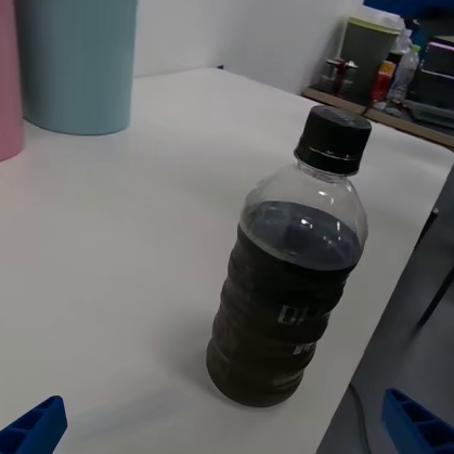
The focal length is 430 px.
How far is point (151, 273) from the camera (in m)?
0.373
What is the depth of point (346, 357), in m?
0.336
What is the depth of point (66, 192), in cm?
46.1
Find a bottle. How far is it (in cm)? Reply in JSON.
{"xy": [288, 283], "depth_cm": 21.3}
